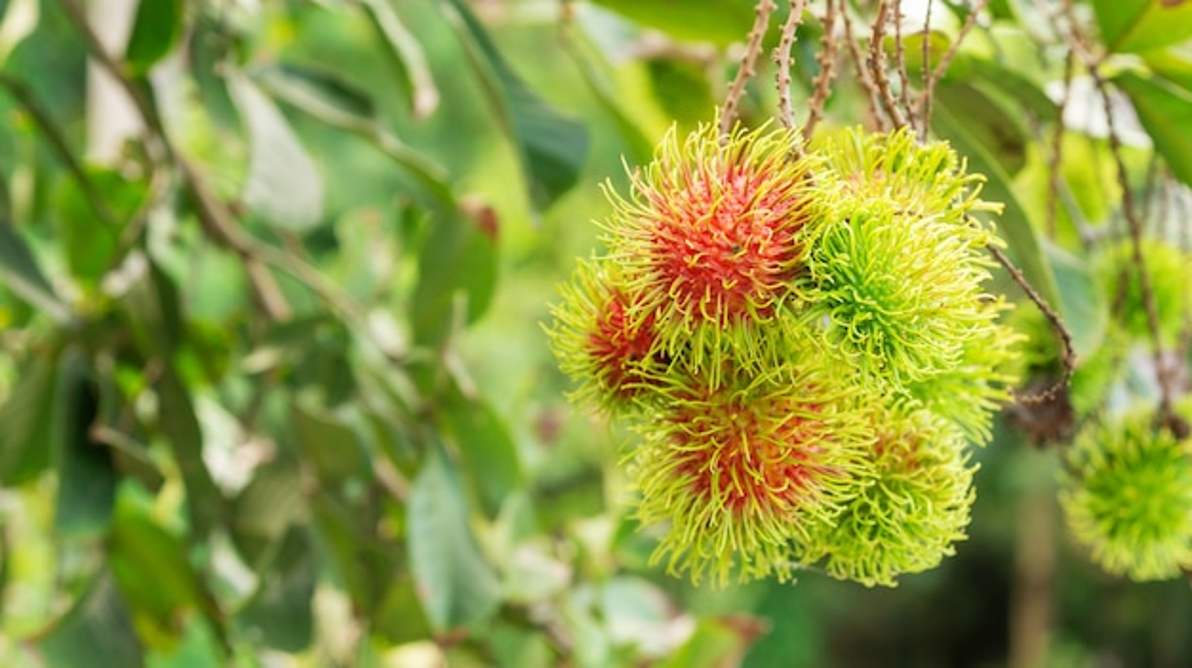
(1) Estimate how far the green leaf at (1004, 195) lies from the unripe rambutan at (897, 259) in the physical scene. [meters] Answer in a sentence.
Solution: Measured in 3D, the distance from the unripe rambutan at (897, 259) to the green leaf at (1004, 195) is 0.117 meters.
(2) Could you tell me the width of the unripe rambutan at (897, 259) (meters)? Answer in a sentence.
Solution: The breadth of the unripe rambutan at (897, 259) is about 0.055 meters.
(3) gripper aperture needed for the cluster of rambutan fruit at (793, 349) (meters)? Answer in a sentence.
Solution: Width-wise, the cluster of rambutan fruit at (793, 349) comes in at 0.103 meters.
